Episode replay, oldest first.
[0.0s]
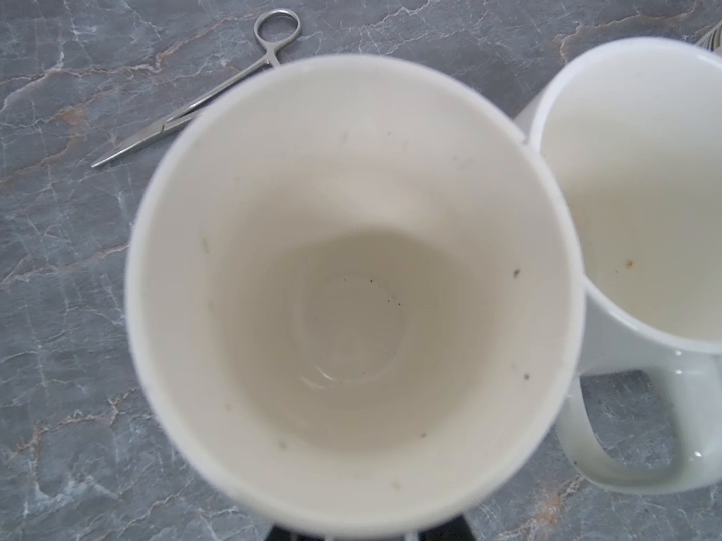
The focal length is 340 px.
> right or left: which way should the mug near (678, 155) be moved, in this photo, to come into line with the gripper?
left
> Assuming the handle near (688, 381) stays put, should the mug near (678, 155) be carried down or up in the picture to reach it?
down
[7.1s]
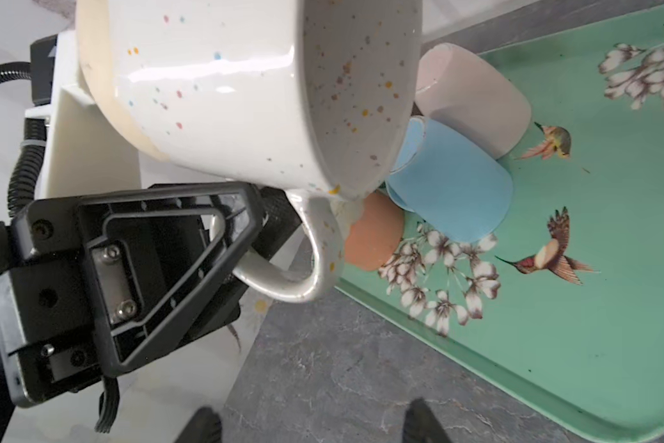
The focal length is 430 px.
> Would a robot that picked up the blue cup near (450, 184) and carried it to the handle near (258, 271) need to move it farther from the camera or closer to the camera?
closer
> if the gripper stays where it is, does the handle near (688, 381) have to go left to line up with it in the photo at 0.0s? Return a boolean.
true
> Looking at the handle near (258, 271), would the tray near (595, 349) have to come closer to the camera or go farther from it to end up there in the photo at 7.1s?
closer
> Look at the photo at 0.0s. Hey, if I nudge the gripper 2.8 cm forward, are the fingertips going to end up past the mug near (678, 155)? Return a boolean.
false
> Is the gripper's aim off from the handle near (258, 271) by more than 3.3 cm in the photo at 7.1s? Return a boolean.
false
